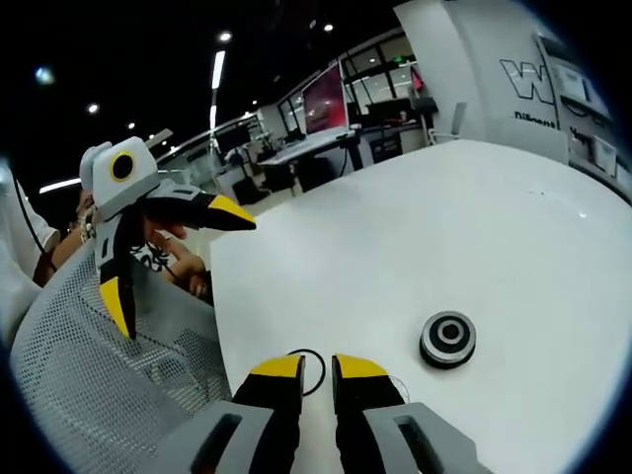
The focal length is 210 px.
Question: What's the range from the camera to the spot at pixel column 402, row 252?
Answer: ~230 mm.

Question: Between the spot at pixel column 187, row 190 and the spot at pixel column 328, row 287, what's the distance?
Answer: ~179 mm.

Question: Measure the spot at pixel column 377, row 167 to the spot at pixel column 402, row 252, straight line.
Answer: ~430 mm.

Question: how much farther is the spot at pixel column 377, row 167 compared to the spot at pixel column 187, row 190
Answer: ~397 mm.

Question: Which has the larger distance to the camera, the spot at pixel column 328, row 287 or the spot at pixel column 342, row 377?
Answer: The spot at pixel column 328, row 287.

